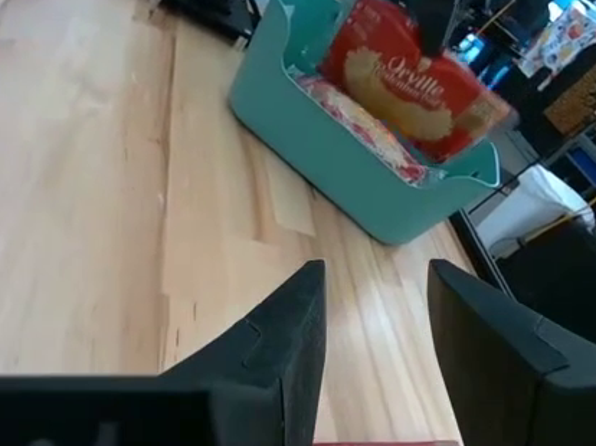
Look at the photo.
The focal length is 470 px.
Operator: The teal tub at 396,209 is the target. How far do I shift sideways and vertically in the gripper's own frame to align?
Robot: right 1.7 in; down 4.3 in
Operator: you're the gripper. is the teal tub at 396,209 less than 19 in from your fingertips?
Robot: yes
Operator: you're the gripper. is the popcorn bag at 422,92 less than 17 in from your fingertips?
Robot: yes
